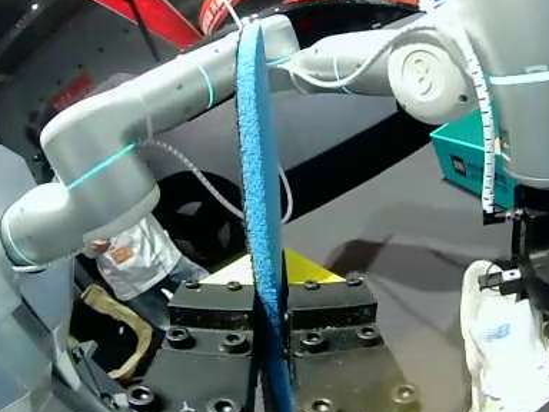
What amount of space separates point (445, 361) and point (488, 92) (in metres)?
0.38

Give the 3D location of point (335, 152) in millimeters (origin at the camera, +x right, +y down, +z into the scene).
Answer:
(560, -485, 2726)

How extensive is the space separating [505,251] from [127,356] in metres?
1.98

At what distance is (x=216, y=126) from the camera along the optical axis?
254.2 cm

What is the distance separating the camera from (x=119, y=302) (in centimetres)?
183.5

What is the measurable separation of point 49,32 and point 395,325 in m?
7.46

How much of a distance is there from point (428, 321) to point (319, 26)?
2.58m

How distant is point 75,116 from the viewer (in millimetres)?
323

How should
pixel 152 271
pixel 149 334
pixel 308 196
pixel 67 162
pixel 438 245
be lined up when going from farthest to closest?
1. pixel 308 196
2. pixel 149 334
3. pixel 152 271
4. pixel 438 245
5. pixel 67 162

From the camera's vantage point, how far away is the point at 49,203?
1.140 feet

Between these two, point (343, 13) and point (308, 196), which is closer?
point (343, 13)

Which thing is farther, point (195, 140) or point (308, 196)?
point (308, 196)

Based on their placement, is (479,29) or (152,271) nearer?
(479,29)

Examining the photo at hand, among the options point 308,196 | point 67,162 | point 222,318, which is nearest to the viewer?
point 222,318

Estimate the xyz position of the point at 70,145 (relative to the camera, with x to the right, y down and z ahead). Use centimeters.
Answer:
(-26.4, -6.5, 32.4)

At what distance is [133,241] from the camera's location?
4.142 ft

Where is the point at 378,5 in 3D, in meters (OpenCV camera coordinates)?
(0.970, -1.776, 2.196)

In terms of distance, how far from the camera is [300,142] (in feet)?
8.78

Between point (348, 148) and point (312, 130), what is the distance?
0.38m

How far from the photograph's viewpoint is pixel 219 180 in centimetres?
266.9

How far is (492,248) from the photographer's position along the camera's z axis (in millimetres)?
467

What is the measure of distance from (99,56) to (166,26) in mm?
1585

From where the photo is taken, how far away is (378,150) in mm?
2751
